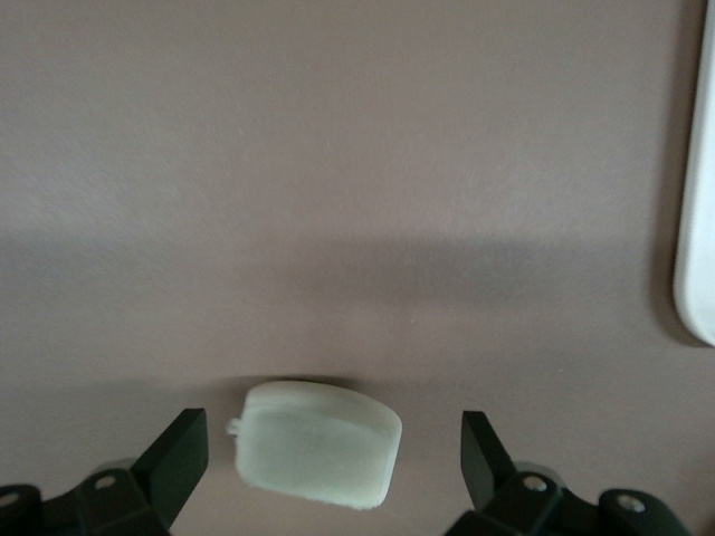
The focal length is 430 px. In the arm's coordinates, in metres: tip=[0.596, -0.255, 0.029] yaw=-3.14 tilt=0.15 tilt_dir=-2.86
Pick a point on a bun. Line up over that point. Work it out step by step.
Bun: at (321, 444)
Going straight down, the gripper lands at: (330, 419)
Offset right in the picture ~ -0.004 m
Offset up in the picture ~ -0.010 m
Picture right, in the arm's axes = (cos(yaw), sin(yaw)) = (cos(-3.14), sin(-3.14)) = (-1.000, -0.002)
Picture up, in the arm's axes = (-sin(yaw), cos(yaw)) = (0.002, -1.000)
Move = offset right * picture right + offset up * picture up = -0.004 * (-1.000, -0.002) + (-0.010) * (0.002, -1.000) = (0.004, 0.010) m
Target = tip + move = (0.596, -0.255) + (0.004, 0.010) = (0.600, -0.245) m
Length of the move = sqrt(0.004**2 + 0.010**2) = 0.011 m
Lined up before the move (within 0.02 m)? 0.011 < 0.02, so yes
